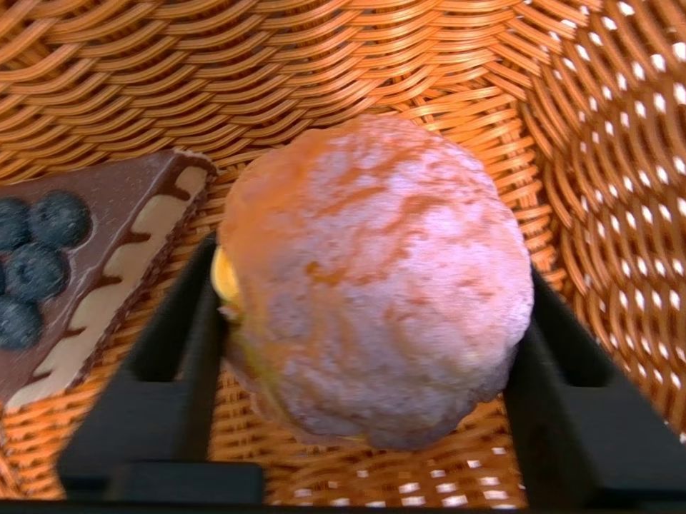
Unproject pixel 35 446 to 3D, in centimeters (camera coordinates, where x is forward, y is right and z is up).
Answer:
(17.5, -12.3, -7.6)

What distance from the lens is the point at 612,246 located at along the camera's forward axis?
143 mm

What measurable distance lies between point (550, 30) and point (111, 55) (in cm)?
12.4

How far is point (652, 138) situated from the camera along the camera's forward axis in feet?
0.39

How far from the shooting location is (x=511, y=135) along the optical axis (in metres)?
0.16

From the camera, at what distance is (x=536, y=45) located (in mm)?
144

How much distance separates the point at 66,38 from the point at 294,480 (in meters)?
0.16

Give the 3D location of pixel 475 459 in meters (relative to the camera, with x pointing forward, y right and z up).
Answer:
(0.159, 0.044, -0.068)

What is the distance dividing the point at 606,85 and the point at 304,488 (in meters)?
0.16

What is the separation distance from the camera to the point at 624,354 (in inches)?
5.76

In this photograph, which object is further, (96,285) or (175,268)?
(175,268)

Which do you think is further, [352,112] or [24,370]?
[352,112]

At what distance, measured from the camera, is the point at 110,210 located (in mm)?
127

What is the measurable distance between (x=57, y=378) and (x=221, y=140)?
0.10 meters

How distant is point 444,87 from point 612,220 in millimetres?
67

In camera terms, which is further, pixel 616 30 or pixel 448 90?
pixel 448 90

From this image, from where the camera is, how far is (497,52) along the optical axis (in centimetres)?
15.0

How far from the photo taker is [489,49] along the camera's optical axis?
0.492ft

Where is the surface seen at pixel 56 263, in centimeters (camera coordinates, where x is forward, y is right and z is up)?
(12.4, -8.0, -0.2)

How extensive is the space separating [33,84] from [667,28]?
6.31 inches

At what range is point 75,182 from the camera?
0.13m
